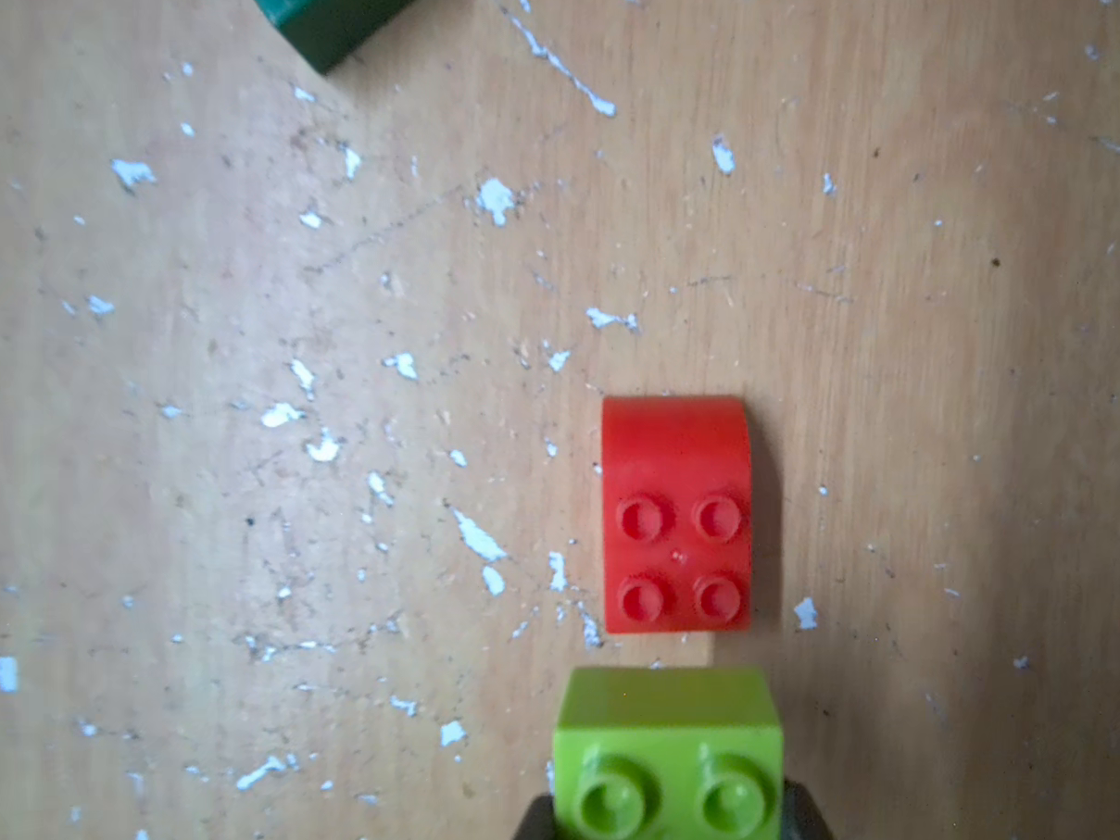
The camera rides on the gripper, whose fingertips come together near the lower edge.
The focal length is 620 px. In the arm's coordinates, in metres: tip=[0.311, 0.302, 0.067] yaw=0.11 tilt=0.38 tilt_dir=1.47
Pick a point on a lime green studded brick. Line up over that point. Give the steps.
Lime green studded brick: at (670, 741)
Where the gripper would land: (652, 826)
Error right in the picture ≈ 0.001 m
Error up in the picture ≈ 0.018 m
Picture right, in the arm's axes = (cos(yaw), sin(yaw)) = (cos(0.11), sin(0.11)) = (0.994, 0.110)
Picture up, in the arm's axes = (-sin(yaw), cos(yaw)) = (-0.110, 0.994)
Move = error right × picture right + error up × picture up = 0.001 × (0.994, 0.110) + 0.018 × (-0.110, 0.994) = (-0.001, 0.018) m
Target = tip + move = (0.311, 0.302) + (-0.001, 0.018) = (0.310, 0.320) m
Distance to move = √((-0.001)² + 0.018²) = 0.018 m
Lined up already (within 0.02 m)? 0.018 < 0.02, so yes
